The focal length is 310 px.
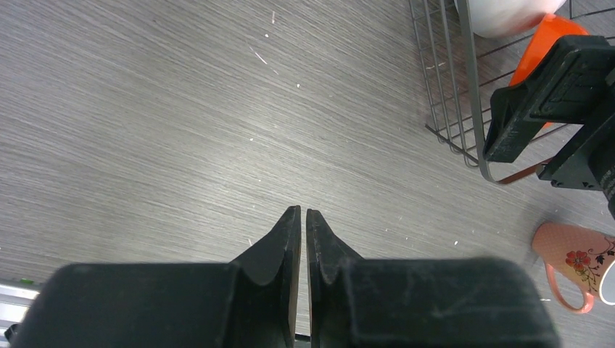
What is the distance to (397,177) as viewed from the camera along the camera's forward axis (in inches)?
14.96

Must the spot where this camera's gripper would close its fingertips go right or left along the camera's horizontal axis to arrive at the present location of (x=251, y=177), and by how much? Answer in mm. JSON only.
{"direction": "left", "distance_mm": 57}

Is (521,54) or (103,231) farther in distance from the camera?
(521,54)

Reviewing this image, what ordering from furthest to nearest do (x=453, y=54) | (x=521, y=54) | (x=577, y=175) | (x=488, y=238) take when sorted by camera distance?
(x=488, y=238) > (x=521, y=54) > (x=453, y=54) > (x=577, y=175)

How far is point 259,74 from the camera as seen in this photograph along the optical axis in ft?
1.011

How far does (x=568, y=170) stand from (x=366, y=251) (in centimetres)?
23.8

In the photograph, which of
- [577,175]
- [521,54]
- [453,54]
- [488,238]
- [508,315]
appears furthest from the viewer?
[488,238]

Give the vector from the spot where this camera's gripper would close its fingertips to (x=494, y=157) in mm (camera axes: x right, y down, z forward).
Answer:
(150, -32, 95)

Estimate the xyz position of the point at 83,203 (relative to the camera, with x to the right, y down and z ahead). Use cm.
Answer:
(-21.8, 2.8, 30.2)

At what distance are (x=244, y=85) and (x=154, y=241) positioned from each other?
0.620 ft

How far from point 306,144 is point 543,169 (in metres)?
0.209

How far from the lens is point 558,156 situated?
20.7cm

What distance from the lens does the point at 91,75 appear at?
0.900ft

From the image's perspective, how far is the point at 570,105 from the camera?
19.1 cm

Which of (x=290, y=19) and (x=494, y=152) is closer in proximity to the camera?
(x=494, y=152)

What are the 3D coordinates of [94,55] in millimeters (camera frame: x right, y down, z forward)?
(-186, -104, 270)

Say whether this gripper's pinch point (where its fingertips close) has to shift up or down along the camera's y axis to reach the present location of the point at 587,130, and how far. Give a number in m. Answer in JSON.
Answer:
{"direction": "up", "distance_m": 0.045}

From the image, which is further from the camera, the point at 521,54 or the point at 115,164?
the point at 521,54

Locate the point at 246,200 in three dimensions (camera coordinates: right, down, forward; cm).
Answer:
(-6.7, 2.8, 34.1)

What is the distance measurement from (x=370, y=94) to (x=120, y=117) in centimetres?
25.0

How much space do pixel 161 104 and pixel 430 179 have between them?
0.317m

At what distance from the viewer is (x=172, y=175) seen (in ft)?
1.033

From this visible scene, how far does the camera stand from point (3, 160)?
0.906ft

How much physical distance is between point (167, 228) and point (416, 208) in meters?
0.296

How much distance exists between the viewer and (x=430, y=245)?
42.2 centimetres

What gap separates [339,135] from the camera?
0.346 meters

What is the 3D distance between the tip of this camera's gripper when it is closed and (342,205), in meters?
0.228
